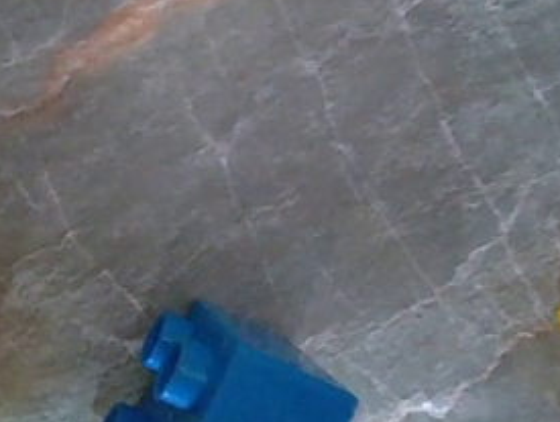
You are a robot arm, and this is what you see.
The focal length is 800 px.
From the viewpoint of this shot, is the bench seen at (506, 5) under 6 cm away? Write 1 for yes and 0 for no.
0

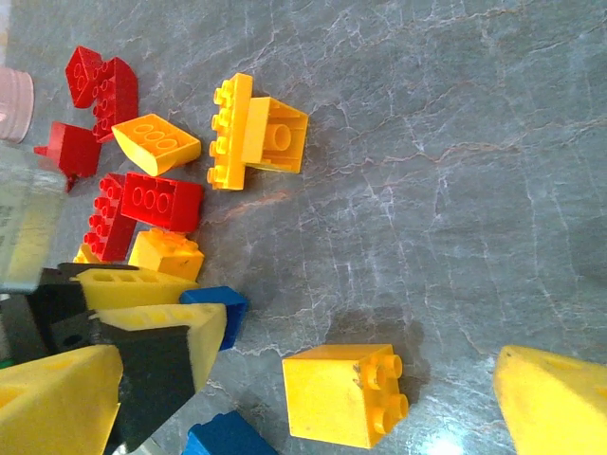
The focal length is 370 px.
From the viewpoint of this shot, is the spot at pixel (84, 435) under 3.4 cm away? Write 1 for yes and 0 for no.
0

